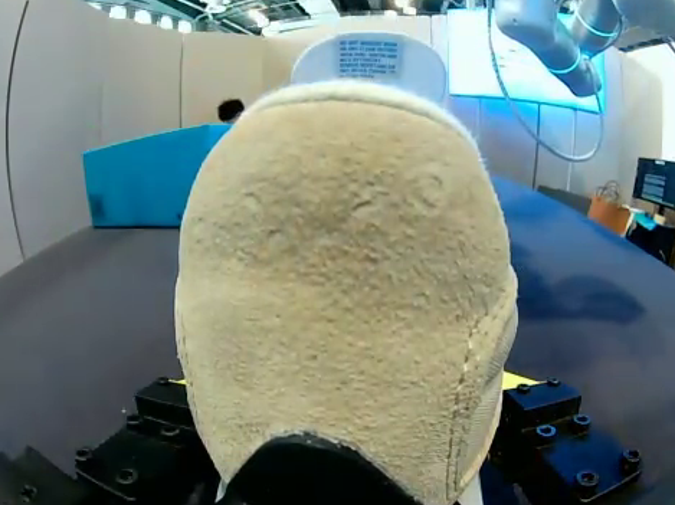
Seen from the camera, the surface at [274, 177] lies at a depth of five centimetres.
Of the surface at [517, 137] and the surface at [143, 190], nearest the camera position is the surface at [143, 190].
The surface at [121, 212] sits forty-one centimetres from the camera.
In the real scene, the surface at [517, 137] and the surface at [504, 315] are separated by two hundred twenty-six centimetres, point to point.
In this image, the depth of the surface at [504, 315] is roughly five centimetres.
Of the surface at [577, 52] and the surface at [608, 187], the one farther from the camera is the surface at [608, 187].
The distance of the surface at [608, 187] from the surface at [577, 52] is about one hundred fifty-eight centimetres.
